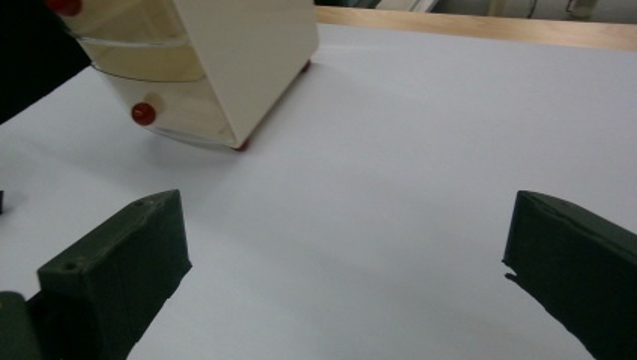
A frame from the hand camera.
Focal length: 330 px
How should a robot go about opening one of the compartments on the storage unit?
It should grip the knob gently and pull straight outward while keeping the unit from sliding.
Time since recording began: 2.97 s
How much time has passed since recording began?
2.97 s
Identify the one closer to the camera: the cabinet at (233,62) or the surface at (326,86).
The cabinet at (233,62)
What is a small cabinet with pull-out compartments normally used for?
It is normally used for storing and organizing small items.
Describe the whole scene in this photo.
A pale storage unit with red knobs and see-through fronts stands on a white surface, toward the upper left. Two dark gripper fingers reach in from the left and right edges. Most of the surface between them is empty, and a wood-coloured strip runs along the far edge.
